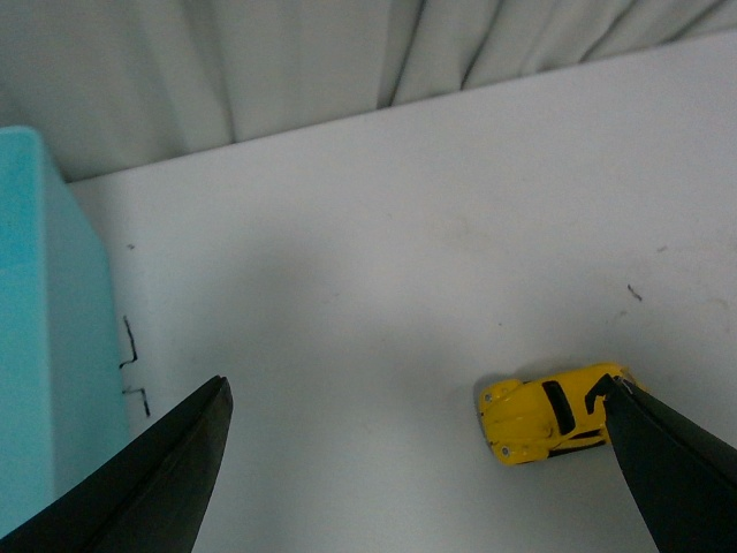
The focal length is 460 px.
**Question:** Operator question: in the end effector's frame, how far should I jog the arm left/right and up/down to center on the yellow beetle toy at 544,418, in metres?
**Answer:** The in-plane displacement from the gripper axis to the yellow beetle toy at 544,418 amounts to 0.090 metres right and 0.125 metres down.

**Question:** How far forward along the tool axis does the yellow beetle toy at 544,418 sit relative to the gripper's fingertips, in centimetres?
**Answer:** 10.7 centimetres in the pointing direction.

